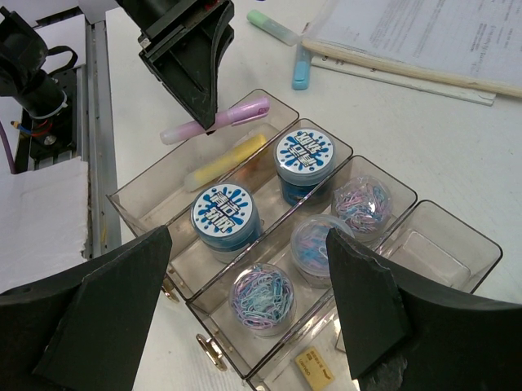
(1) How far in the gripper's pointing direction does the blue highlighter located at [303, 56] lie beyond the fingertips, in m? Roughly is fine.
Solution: Approximately 0.41 m.
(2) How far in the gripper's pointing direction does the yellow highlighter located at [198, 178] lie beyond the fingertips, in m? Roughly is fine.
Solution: Approximately 0.20 m.
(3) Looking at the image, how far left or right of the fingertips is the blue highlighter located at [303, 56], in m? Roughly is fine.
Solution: Looks like 0.07 m right.
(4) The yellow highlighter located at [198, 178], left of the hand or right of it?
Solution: Looks like left.
